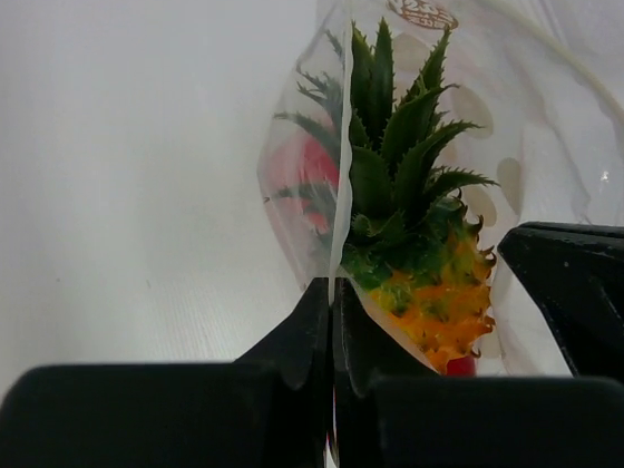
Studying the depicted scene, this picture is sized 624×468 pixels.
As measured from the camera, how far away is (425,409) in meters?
0.032

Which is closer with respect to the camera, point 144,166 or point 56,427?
point 56,427

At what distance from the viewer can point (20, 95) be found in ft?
1.324

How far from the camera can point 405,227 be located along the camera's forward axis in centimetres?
19.7

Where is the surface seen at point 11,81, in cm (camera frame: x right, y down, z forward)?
(-27.5, -13.9, 40.5)

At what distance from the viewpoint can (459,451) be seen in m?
0.030

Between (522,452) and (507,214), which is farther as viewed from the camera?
(507,214)

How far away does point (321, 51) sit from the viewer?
0.357 metres

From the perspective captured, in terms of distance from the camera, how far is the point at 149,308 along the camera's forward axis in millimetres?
382

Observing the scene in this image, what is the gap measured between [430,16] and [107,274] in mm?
352

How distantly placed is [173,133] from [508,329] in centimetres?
32.2

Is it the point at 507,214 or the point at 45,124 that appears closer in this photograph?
the point at 507,214

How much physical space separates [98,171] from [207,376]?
40.5cm

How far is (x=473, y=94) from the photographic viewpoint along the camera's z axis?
345mm

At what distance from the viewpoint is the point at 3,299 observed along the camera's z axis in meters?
0.404

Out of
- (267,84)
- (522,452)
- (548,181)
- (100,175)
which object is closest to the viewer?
(522,452)

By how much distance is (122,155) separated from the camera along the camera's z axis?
0.387 m

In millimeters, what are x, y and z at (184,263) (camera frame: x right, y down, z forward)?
(-109, 25, 377)

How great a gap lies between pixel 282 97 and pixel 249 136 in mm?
43

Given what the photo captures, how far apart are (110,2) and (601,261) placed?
43.2 cm

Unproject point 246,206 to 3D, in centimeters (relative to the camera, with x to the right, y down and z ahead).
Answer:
(-5.4, -2.3, 36.9)

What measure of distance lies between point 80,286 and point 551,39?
17.45 inches

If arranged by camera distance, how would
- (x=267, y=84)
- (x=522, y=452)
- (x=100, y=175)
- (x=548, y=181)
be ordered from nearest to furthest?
(x=522, y=452)
(x=548, y=181)
(x=267, y=84)
(x=100, y=175)
